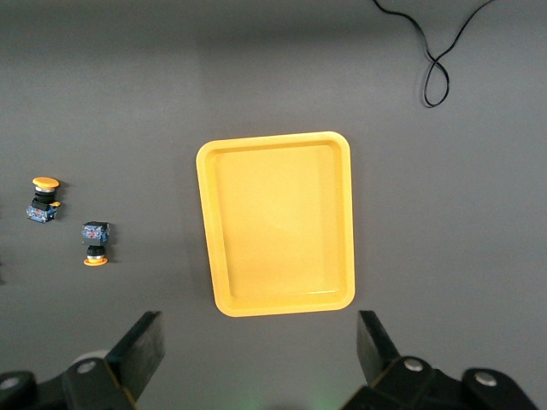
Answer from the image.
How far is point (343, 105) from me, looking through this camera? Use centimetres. It's about 57.8 centimetres away.
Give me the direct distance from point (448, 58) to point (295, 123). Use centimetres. My estimate is 28.1 centimetres.
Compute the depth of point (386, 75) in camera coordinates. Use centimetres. Depth: 56.6 centimetres.
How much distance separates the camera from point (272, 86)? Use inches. That's 22.6 inches.
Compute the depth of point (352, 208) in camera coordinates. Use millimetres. Roughly 617 millimetres from the viewpoint.
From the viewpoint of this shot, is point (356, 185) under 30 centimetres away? no
